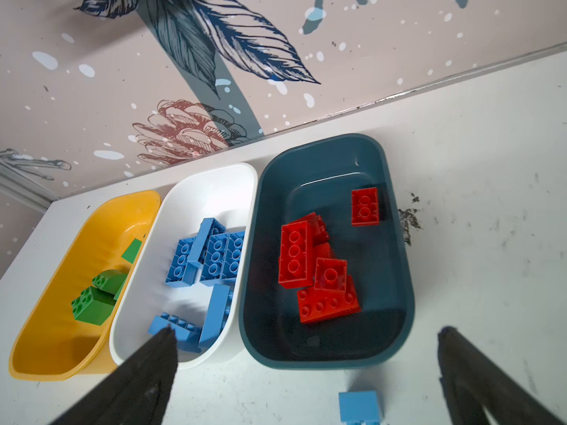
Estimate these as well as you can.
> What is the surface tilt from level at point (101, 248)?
84°
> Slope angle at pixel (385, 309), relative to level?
4°
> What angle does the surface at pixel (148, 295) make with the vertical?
7°
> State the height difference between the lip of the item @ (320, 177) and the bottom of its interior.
63 mm
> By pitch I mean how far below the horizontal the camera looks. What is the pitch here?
49°
